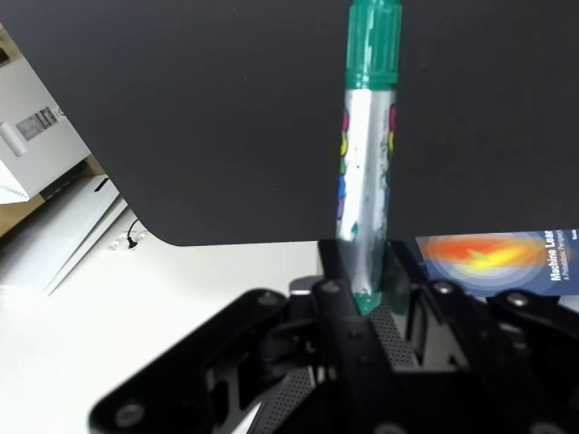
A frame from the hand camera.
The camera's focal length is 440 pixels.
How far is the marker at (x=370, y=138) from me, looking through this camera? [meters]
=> 0.156
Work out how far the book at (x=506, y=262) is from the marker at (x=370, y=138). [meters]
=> 0.644
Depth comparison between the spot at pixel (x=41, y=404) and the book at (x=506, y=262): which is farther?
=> spot at pixel (x=41, y=404)
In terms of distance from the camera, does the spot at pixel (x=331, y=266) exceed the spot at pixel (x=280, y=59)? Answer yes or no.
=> No.
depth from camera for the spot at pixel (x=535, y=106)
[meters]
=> 0.329
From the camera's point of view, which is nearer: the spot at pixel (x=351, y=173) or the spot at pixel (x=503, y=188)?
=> spot at pixel (x=351, y=173)
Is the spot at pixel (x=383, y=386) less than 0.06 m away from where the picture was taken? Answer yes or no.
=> No.
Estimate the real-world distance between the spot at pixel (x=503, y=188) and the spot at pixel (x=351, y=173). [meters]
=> 0.271
